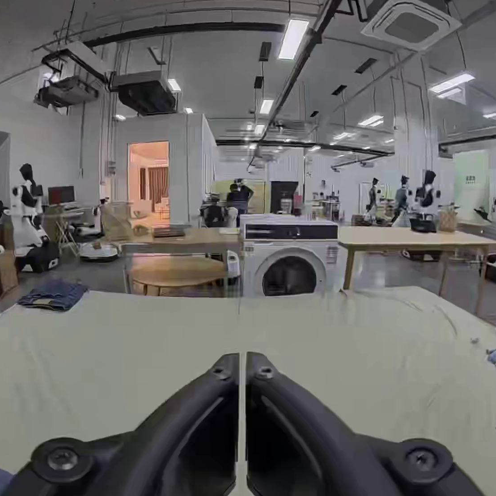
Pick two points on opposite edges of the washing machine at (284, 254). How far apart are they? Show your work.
Actual size ≈ 58.3 cm
Edge pixels: (243, 255), (338, 253)
Size in pixels = sqrt((338 - 243)^2 + (255 - 253)^2) = 95 px
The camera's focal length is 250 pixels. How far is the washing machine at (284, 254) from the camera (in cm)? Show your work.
Depth = focal length * actual size / size in pixels = 250 * 58.3 / 95 = 153.4 cm
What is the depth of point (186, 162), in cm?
603.9
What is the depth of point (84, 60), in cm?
296.1
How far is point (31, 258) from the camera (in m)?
2.710
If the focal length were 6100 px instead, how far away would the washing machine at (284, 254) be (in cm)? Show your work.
Depth = focal length * actual size / size in pixels = 6100 * 58.3 / 95 = 3743.5 cm
